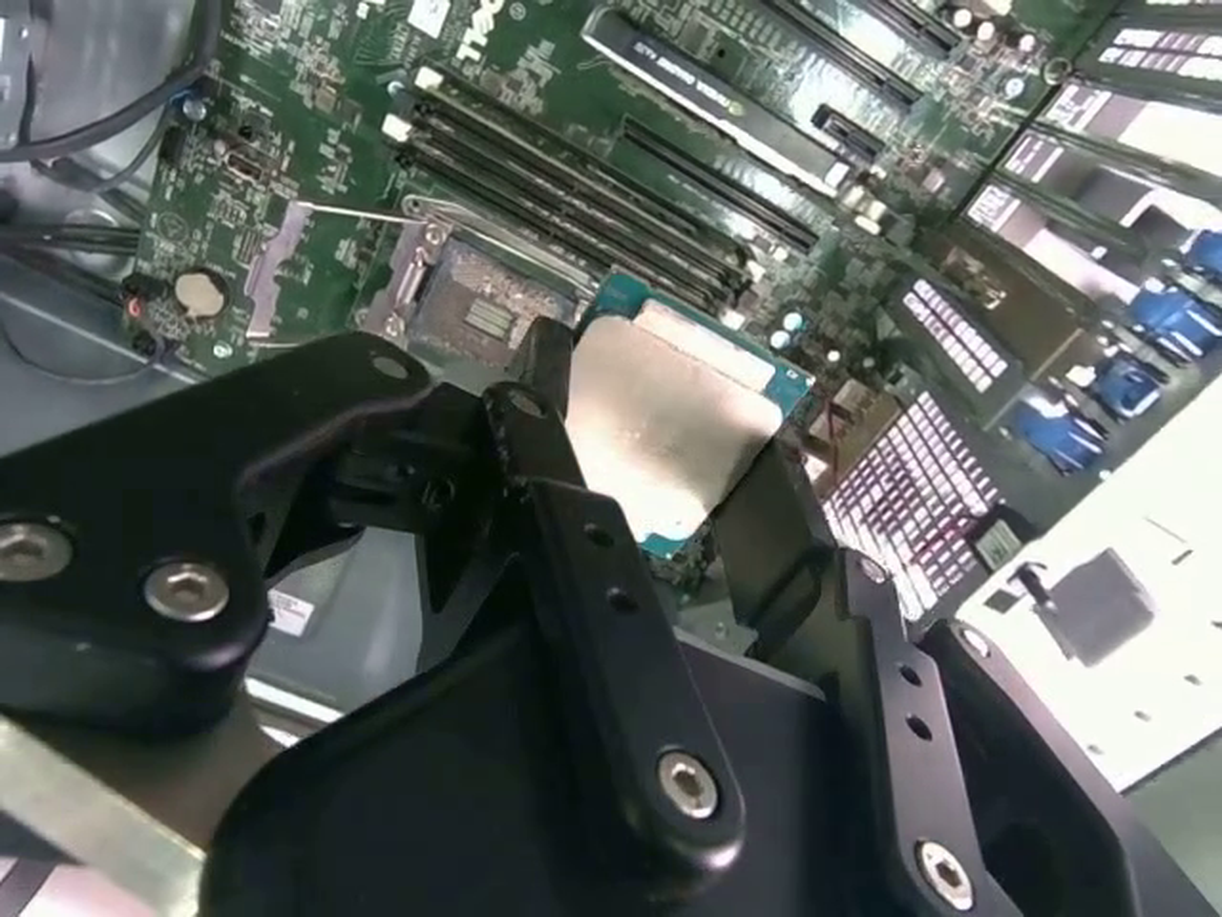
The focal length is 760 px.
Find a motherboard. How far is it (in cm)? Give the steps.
Location: (426, 172)
Edges: (153, 189), (978, 189)
Size in the image = 978 − 153 = 825 px
Real size ≈ 33.1 cm
Depth = focal length × real size / size in the image = 760 × 33.1 / 825 = 30.5 cm
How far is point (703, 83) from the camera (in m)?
0.22
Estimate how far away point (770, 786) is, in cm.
7.5
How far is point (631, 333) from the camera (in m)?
0.14
